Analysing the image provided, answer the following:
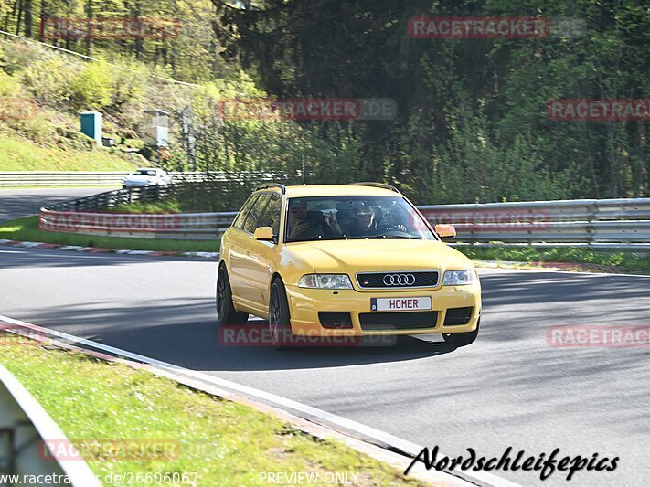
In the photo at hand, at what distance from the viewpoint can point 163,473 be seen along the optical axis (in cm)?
599

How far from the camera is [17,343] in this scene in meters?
11.5

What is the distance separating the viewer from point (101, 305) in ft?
49.5

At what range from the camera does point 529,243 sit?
22.2 metres

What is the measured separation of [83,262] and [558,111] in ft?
44.6

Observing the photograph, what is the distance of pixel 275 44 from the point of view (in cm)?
3639

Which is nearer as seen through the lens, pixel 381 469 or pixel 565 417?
pixel 381 469

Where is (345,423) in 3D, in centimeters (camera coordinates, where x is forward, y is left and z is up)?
(764, -13, -119)

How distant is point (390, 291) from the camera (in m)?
10.4

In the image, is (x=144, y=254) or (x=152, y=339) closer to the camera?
(x=152, y=339)

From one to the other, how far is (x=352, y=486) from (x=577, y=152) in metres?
25.7

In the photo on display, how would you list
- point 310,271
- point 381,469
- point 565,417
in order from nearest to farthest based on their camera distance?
point 381,469
point 565,417
point 310,271

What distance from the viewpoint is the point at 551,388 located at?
8.73 m

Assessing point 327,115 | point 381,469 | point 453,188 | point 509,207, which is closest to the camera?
point 381,469

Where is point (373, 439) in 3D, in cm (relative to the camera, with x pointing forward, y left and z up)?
(711, -30, -121)

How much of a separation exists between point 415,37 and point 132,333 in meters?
23.1

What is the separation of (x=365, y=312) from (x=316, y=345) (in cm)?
105

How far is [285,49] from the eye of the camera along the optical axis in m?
36.6

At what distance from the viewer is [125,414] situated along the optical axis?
7795mm

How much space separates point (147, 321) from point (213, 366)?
3.40 metres

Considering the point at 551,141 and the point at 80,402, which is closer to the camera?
the point at 80,402

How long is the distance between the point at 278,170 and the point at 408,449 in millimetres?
26538

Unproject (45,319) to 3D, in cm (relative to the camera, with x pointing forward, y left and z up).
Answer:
(1367, 332, -90)
